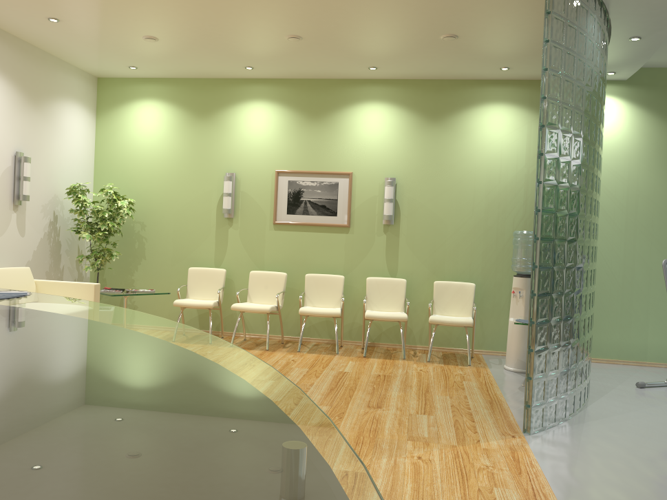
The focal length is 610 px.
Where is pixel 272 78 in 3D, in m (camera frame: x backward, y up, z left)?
(-7.83, 2.20, 0.78)

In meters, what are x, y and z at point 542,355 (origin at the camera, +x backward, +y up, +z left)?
(-4.43, -0.76, -1.51)

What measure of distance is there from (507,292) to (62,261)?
5517 millimetres

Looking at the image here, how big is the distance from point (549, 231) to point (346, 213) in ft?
11.8

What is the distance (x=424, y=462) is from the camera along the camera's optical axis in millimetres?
3724

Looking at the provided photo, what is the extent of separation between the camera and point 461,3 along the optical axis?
511cm

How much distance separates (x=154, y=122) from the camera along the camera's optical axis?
26.5 ft

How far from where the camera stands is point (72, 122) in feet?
25.1

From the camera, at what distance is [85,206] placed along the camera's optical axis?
23.9ft

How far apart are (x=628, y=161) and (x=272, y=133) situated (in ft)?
14.2

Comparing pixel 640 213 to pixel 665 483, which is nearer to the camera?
pixel 665 483

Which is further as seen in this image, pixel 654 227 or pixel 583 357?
pixel 654 227

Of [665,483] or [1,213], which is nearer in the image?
[665,483]

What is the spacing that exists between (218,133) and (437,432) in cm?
511

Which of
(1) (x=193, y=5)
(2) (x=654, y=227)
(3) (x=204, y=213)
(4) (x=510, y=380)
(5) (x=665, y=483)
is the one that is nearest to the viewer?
(5) (x=665, y=483)

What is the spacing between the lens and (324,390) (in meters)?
5.34

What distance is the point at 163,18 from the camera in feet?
19.0

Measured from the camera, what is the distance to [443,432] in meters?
4.34

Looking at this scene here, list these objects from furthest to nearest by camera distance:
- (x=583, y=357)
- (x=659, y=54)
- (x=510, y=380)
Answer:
(x=659, y=54), (x=510, y=380), (x=583, y=357)

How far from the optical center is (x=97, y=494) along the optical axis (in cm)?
46

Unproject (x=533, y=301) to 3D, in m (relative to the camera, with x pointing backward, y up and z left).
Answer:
(-4.38, -0.37, -1.43)

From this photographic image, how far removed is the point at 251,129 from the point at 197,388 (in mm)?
7364

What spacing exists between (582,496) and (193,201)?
6.00 meters
